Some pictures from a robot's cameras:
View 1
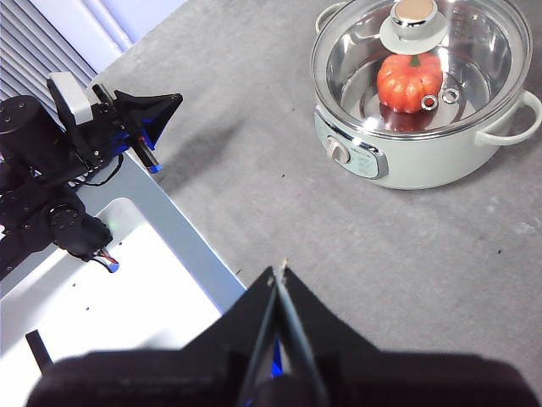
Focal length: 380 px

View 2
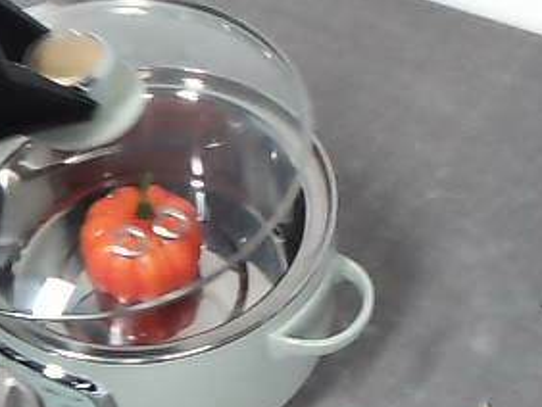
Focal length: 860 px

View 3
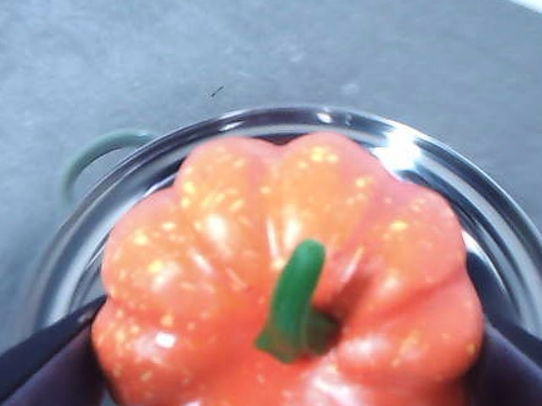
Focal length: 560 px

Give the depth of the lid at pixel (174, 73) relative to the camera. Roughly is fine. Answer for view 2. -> 58 centimeters
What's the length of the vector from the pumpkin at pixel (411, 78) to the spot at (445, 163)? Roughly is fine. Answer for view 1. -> 11 centimeters
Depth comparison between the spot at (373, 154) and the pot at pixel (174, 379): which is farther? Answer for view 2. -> the spot at (373, 154)
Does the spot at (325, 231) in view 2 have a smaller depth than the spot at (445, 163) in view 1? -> no
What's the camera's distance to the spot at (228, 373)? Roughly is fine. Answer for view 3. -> 10 centimeters
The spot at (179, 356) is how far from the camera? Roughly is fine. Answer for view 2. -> 45 centimeters
